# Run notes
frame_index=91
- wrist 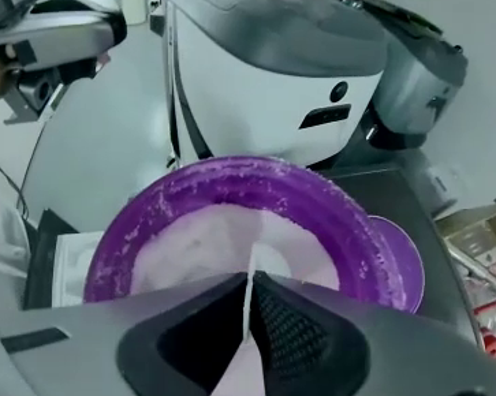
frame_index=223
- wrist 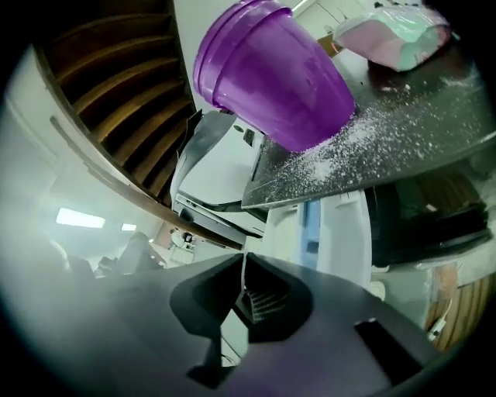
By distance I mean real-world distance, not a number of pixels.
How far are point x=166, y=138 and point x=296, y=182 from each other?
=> 1580 millimeters
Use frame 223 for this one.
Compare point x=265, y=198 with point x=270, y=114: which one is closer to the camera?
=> Point x=270, y=114
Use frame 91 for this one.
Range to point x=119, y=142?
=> 1361 millimeters
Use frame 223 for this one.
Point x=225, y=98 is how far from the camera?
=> 124 millimeters
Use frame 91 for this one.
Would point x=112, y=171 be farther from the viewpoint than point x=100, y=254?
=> Yes
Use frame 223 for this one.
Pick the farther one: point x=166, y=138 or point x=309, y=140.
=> Point x=166, y=138
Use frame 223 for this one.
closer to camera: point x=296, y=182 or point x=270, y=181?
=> Point x=296, y=182
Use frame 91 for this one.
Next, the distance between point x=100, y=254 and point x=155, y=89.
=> 1976 millimeters
